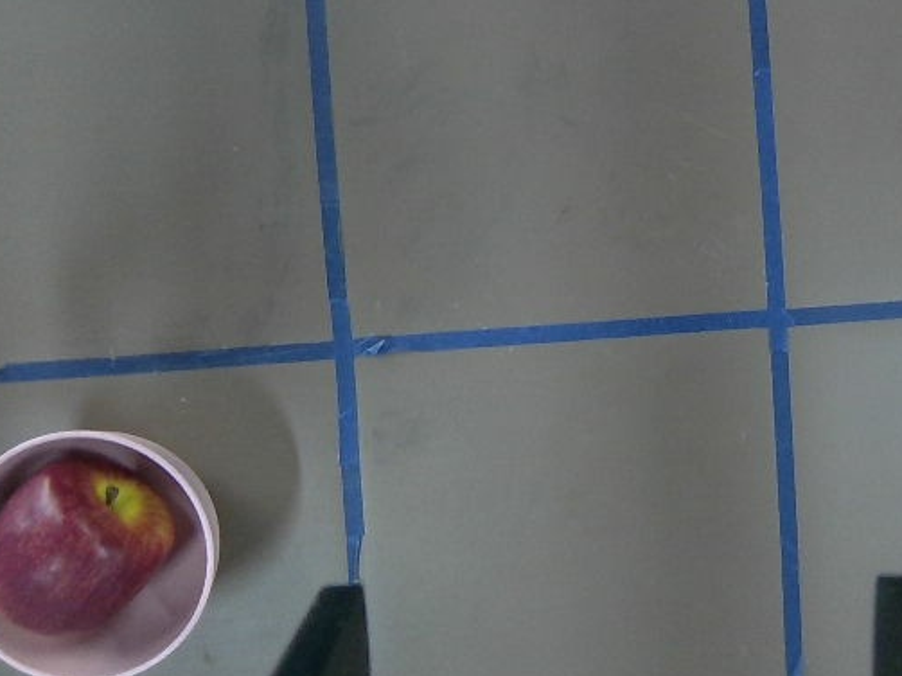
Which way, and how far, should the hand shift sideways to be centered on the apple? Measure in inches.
left 8.8 inches

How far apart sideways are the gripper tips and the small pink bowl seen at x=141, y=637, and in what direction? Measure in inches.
left 8.6 inches

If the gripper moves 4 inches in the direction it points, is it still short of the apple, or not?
yes

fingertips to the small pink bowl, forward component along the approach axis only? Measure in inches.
approx. 9.3 inches

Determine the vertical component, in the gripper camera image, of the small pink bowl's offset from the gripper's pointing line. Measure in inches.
down 5.3 inches

